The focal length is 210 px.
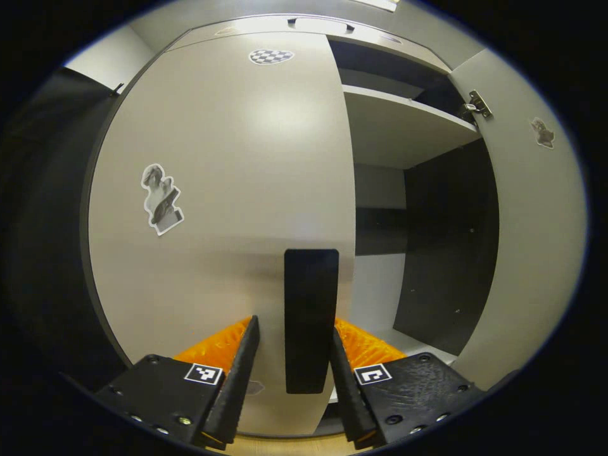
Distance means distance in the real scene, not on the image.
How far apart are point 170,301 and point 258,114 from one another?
0.616ft

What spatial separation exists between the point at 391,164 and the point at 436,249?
23.3cm

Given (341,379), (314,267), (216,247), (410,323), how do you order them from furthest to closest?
(410,323), (216,247), (314,267), (341,379)

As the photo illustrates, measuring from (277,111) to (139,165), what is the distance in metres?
0.13

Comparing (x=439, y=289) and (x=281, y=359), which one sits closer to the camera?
(x=281, y=359)

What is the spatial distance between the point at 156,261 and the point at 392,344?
0.50 m

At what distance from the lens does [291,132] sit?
13.9 cm

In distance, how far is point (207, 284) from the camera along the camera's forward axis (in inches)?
5.26

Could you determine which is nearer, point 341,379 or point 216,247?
point 341,379

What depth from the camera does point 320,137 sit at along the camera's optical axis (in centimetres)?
14.1

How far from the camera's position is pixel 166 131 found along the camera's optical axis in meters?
0.13

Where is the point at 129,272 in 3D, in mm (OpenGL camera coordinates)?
(-152, -44, -124)

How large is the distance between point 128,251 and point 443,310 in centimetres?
49.0

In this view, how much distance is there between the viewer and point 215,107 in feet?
0.43

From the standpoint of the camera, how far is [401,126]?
0.23 m

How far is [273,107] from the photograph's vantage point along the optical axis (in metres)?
0.14

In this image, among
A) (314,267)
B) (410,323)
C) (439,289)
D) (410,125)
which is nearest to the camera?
(314,267)

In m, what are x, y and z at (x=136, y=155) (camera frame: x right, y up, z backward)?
(-0.148, 0.075, -0.123)

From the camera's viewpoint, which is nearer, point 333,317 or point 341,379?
point 341,379

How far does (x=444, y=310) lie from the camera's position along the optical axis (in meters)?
0.29

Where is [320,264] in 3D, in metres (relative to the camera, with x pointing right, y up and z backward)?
(0.009, -0.022, -0.107)

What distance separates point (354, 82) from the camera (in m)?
0.29

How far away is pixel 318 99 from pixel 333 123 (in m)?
0.03
